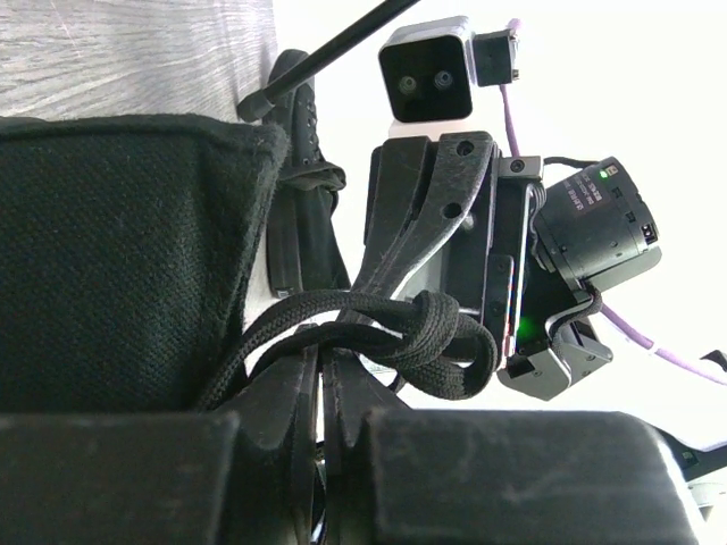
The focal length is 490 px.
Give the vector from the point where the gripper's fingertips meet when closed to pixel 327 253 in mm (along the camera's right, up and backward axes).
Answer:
(-18, 36, -297)

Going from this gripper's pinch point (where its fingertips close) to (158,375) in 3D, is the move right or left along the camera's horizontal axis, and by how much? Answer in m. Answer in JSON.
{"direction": "left", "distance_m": 0.019}

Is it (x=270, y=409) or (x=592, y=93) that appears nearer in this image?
(x=270, y=409)

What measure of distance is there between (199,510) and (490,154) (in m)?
0.199

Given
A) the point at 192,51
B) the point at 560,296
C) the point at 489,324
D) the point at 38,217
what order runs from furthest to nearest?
the point at 560,296
the point at 192,51
the point at 489,324
the point at 38,217

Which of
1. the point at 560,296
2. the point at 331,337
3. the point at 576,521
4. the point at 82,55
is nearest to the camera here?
the point at 576,521

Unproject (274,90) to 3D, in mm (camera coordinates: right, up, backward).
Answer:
(-64, 131, -348)

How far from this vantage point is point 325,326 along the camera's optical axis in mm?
122

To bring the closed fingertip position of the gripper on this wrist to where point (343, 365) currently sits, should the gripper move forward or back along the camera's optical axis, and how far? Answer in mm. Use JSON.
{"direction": "back", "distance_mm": 43}

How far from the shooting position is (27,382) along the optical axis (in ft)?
0.217

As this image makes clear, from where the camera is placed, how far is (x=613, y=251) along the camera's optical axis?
0.277 meters

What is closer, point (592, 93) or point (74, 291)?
point (74, 291)

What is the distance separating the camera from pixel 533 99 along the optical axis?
2.071ft

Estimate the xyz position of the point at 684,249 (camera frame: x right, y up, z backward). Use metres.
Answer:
(0.454, 0.033, -0.729)

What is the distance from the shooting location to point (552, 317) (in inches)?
12.41

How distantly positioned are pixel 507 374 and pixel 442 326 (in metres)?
0.230

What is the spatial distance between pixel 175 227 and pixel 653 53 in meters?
0.703

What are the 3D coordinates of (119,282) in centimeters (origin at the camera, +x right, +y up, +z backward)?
(-3.6, -0.1, -6.9)

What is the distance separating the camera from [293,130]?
1.462 feet

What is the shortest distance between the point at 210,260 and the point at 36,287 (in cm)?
2.5

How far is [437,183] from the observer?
0.669 ft

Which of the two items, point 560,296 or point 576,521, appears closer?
point 576,521

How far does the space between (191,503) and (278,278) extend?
405 millimetres

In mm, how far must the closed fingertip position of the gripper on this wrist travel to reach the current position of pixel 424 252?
55

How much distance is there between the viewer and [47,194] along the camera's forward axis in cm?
6.6

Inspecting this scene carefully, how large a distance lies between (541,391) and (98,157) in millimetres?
319

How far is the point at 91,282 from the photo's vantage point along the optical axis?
0.068 metres
